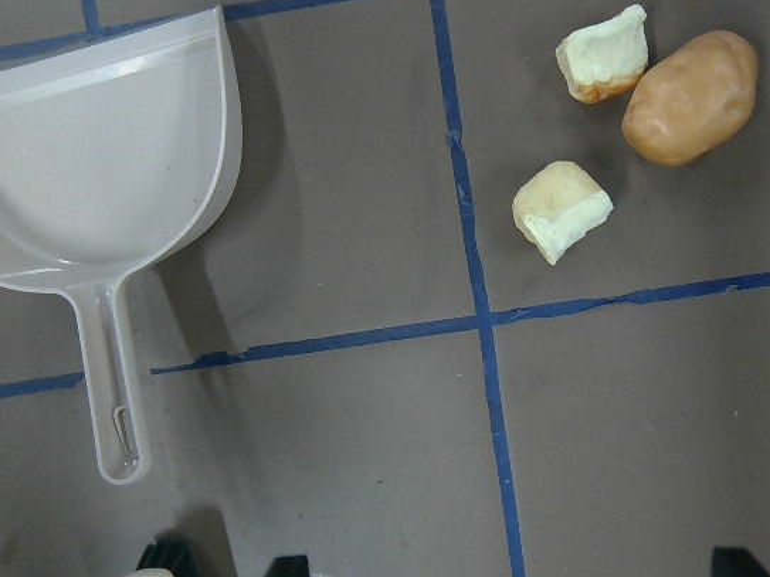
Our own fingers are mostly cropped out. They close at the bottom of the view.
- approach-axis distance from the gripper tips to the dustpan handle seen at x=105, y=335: 26.0 cm
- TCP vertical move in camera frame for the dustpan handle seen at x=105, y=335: Up
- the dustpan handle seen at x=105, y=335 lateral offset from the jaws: Left by 23.5 cm
